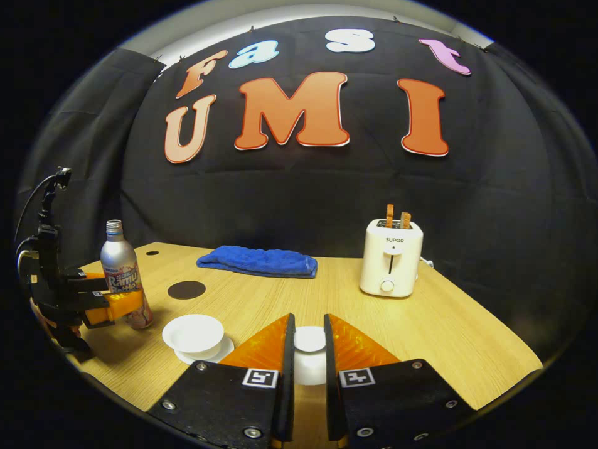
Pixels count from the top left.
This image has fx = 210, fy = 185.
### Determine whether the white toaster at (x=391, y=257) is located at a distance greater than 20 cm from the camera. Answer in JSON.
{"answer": true}

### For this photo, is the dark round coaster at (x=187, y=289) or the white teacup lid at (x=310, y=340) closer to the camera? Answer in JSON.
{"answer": "white teacup lid"}

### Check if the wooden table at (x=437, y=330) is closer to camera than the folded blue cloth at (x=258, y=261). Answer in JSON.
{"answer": true}

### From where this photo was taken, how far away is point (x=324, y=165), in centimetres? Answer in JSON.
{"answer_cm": 54.7}

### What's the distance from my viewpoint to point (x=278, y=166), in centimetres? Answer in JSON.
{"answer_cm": 58.3}

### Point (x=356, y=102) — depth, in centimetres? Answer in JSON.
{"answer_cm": 46.0}

